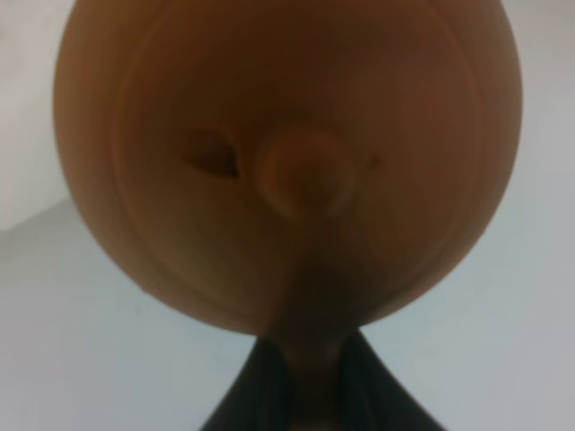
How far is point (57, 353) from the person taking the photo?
1.360ft

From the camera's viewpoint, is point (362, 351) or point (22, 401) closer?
point (362, 351)

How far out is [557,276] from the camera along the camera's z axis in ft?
1.159

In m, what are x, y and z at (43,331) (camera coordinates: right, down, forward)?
(-0.185, 0.086, 0.417)

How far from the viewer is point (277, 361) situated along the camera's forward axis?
10.1 cm

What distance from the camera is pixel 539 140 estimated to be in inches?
12.98

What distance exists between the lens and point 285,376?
10.1 centimetres

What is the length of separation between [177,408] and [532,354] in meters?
0.248

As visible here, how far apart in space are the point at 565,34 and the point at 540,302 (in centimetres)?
16.9

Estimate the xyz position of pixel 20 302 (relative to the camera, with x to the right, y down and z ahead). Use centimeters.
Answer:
(-20.5, 6.4, 42.2)

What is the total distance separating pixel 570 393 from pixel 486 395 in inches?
2.12

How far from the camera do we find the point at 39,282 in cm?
41.5

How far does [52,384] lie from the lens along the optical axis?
415mm

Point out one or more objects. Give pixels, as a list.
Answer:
- brown teapot (287,153)

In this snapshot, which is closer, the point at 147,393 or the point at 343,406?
the point at 343,406

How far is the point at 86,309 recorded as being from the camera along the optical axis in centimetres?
40.8

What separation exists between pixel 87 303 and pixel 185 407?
106mm

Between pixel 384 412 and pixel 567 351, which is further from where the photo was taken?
pixel 567 351
